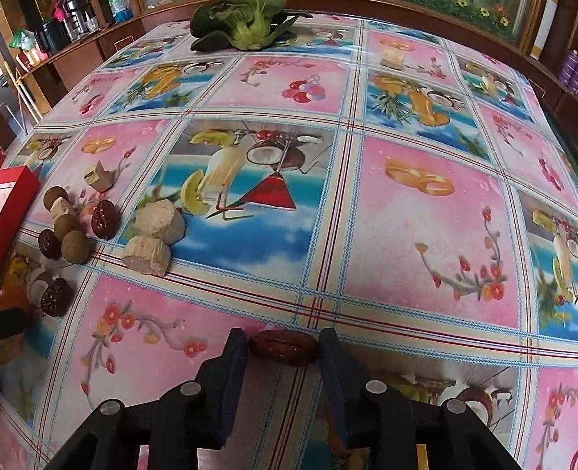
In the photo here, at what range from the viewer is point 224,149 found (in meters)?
0.19

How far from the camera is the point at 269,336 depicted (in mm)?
116

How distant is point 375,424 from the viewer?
58 mm

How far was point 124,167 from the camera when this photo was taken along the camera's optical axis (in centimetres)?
19.3

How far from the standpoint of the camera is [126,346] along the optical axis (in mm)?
120

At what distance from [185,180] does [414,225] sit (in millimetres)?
154

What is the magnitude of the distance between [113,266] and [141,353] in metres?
0.06

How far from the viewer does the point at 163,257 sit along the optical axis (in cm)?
13.6

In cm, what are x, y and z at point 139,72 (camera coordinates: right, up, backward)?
(-21.1, 24.5, -30.5)

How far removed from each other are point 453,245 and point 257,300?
0.12 metres

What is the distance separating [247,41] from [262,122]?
17.7 centimetres

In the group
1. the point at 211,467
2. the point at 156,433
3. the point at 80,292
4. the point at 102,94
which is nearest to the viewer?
the point at 156,433

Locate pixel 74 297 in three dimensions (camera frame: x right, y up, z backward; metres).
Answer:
(-0.140, -0.036, -0.135)

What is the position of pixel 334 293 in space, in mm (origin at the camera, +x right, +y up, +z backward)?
(23, -29, -136)

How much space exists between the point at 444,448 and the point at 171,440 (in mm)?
69

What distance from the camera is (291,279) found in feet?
0.46

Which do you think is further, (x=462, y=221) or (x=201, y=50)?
(x=201, y=50)

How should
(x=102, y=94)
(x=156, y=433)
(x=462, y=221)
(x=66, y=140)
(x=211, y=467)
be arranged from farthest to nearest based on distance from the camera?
(x=102, y=94), (x=66, y=140), (x=462, y=221), (x=211, y=467), (x=156, y=433)

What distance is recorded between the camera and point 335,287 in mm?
137

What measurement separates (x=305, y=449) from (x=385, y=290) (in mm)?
89

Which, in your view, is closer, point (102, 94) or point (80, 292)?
point (80, 292)

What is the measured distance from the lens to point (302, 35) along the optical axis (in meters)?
0.33

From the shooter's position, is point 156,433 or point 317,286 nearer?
point 156,433
